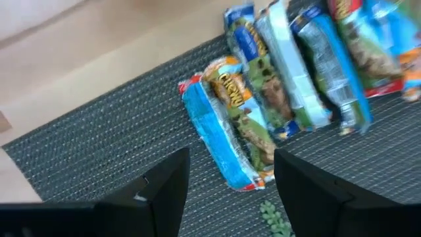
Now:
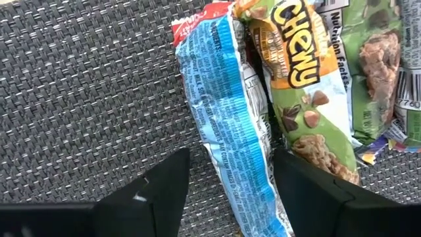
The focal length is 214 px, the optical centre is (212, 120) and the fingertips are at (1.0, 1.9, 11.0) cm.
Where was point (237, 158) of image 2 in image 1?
[215, 140]
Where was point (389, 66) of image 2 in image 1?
[276, 91]
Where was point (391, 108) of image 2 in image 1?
[286, 110]
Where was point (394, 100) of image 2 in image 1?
[287, 106]
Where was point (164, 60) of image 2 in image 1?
[177, 102]
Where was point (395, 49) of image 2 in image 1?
[278, 83]
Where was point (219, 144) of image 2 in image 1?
[207, 135]
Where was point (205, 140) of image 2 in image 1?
[200, 134]
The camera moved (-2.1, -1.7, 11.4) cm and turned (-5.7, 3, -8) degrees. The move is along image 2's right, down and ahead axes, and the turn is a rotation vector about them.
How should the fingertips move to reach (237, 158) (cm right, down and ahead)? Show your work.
Same point in image 1: (215, 140)
Lens distortion: small
Corrected for the turn = (215, 140) rotated by (5.7, -3, 8) degrees = (203, 118)
Shift in y = 118 - 158 = -40 px
Pixels from centre = 118 - 120 = -2 px
Depth = (focal length * move down - pixels from centre * move ahead) / shift = (214 * (-1.7) - (-2) * 11.4) / (-40) = (-363.8 - (-22.8)) / (-40) = -341 / (-40) = 8.5 cm
Right of the camera = (x - centre x) * depth / focal length = (237 - 212) * 8.5 / 214 = 1.0 cm
Down from the camera = (y - centre y) * depth / focal length = (158 - 120) * 8.5 / 214 = 1.5 cm
Offset = (right, down, depth) - fingertips = (1.0, 1.5, 8.5) - (1.0, 1.9, 11.0) = (0.0, -0.4, -2.5) cm
Would the fingertips close on that exact spot? maybe
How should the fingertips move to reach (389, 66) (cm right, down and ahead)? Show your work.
Same point in image 1: (276, 91)
Lens distortion: small
Corrected for the turn = (276, 91) rotated by (5.7, -3, 8) degrees = (270, 78)
Shift in x = 270 - 389 = -119 px
Pixels from centre = 270 - 212 = 58 px
Depth = (focal length * move right - pixels from centre * move ahead) / shift = (214 * (-2.1) - 58 * 11.4) / (-119) = (-449.4 - 661.2) / (-119) = -1110.6 / (-119) = 9.3 cm
Right of the camera ~ 7.9 cm
Down from the camera ~ -2.4 cm
Offset = (right, down, depth) - fingertips = (7.9, -2.4, 9.3) - (1.0, 1.9, 11.0) = (6.9, -4.3, -1.7) cm
Would the fingertips close on that exact spot? no
